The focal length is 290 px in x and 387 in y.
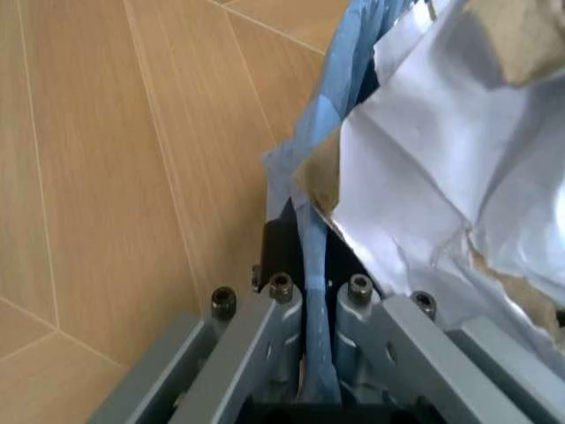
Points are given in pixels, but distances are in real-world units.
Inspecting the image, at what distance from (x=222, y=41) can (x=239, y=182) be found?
195 mm

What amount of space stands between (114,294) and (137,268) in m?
0.030

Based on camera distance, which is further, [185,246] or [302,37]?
[302,37]

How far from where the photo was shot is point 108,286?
0.313 metres

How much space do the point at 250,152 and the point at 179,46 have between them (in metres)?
0.179

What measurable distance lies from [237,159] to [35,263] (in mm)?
243

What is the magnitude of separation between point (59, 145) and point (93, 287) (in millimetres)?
149

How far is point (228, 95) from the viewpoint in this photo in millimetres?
424

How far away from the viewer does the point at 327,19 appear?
0.487 m

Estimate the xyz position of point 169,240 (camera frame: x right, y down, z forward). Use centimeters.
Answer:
(-12.8, 2.5, 33.4)

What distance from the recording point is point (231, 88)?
429 millimetres

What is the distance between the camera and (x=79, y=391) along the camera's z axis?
0.914ft

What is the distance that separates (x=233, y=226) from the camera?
1.140 feet

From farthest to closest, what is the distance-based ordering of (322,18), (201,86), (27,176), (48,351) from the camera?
(322,18)
(201,86)
(27,176)
(48,351)

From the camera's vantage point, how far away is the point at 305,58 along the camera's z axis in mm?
457

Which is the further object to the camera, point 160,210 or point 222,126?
point 222,126

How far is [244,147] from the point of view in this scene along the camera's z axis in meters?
0.397

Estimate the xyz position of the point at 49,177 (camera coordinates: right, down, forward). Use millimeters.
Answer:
(-276, -31, 344)

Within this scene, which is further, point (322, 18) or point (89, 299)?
point (322, 18)

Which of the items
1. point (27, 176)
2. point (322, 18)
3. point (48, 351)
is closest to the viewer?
point (48, 351)

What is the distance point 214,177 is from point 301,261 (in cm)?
27.8

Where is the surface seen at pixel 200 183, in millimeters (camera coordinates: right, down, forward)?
(-100, -27, 365)

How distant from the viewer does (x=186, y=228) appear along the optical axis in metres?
0.341
